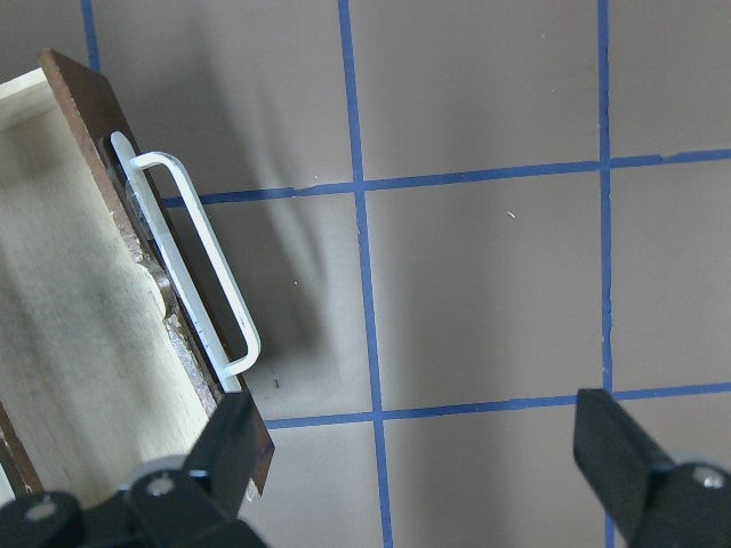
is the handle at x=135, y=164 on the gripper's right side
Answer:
no
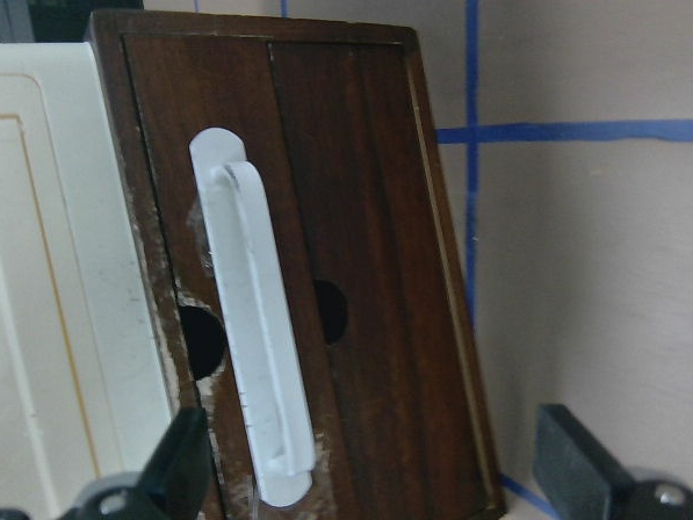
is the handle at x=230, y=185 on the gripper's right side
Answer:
no
